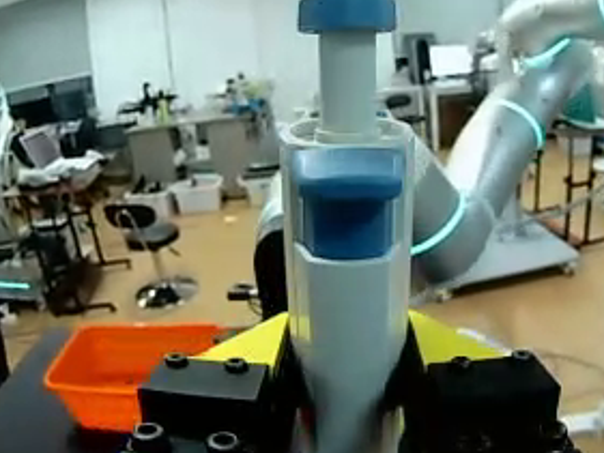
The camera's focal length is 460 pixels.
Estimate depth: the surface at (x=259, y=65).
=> roughly 493 centimetres
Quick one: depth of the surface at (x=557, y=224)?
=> roughly 259 centimetres
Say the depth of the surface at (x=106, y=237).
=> roughly 347 centimetres
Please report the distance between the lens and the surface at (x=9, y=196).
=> roughly 202 centimetres
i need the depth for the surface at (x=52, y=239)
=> roughly 257 centimetres
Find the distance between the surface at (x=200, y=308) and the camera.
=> roughly 236 centimetres
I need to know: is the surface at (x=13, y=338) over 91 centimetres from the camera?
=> yes
